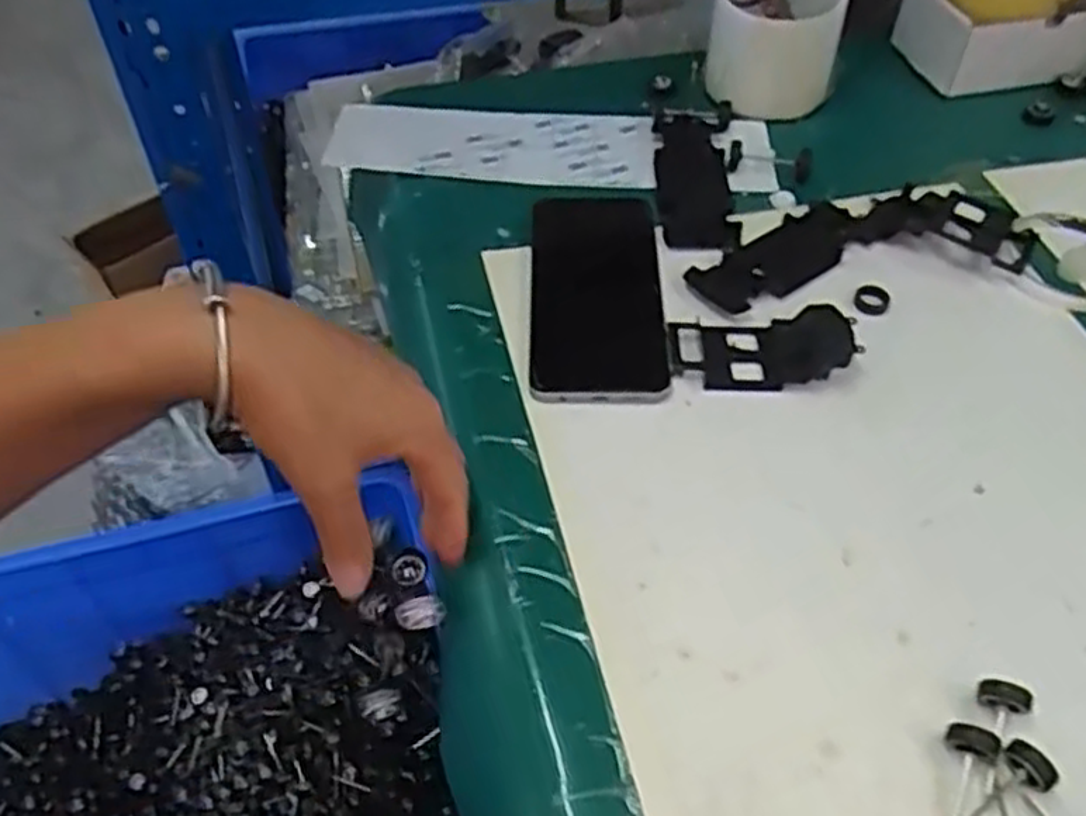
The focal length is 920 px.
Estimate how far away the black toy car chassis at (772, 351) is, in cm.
49.5
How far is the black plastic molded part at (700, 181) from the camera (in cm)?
60.0
